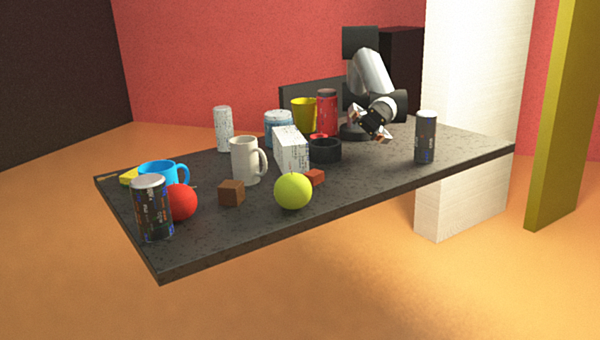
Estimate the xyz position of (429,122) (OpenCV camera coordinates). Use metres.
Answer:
(0.329, -0.119, 1.138)

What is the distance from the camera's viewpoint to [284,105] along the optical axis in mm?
2332

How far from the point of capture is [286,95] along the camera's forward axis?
7.609 feet

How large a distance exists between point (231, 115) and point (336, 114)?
0.333 m

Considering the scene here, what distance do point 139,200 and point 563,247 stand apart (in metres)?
1.979

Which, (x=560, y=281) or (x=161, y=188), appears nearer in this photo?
(x=161, y=188)

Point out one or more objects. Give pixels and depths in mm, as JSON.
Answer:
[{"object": "block", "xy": [231, 193], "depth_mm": 988}, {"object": "can", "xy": [151, 207], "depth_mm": 841}, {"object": "mug", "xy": [247, 159], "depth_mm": 1079}, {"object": "box", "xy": [290, 149], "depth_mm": 1114}]

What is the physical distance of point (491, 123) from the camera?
2106mm

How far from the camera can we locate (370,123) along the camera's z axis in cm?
109.1

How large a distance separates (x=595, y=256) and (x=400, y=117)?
142.3 cm

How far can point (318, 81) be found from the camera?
7.903ft

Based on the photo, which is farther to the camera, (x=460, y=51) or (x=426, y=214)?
(x=426, y=214)

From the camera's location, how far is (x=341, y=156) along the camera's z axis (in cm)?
124.1

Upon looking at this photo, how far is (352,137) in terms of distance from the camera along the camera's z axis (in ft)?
4.491

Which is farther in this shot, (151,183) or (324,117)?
(324,117)

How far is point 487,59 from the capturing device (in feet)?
6.399

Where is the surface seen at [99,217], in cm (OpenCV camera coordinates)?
(-114.4, 27.2, 255.7)

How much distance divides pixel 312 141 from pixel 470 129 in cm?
106.9
